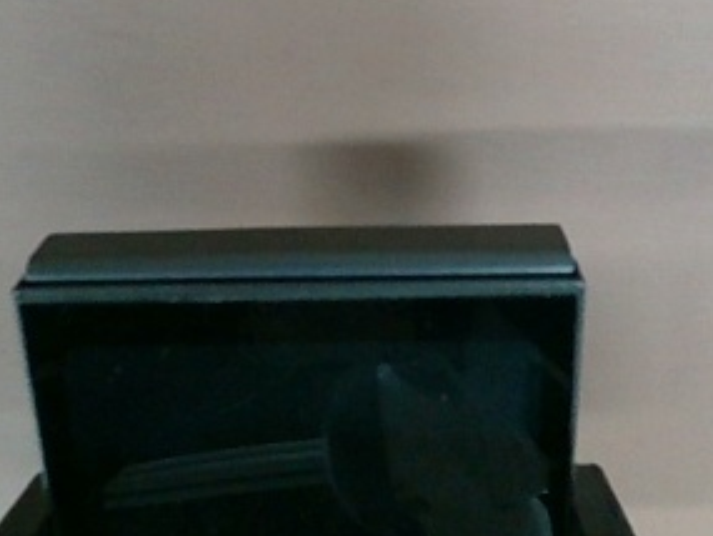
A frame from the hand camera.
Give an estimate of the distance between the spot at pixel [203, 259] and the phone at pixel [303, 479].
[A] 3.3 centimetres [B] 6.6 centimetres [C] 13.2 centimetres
[A] 3.3 centimetres
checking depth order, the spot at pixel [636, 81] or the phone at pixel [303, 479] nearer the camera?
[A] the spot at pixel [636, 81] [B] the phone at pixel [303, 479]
[B] the phone at pixel [303, 479]
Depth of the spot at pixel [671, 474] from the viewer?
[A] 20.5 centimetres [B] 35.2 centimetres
[A] 20.5 centimetres
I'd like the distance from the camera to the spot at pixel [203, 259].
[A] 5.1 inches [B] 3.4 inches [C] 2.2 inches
[A] 5.1 inches
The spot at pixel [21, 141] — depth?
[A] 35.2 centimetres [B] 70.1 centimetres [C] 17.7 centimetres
[C] 17.7 centimetres
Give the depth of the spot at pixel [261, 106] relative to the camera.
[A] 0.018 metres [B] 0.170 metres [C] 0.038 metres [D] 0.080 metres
[B] 0.170 metres
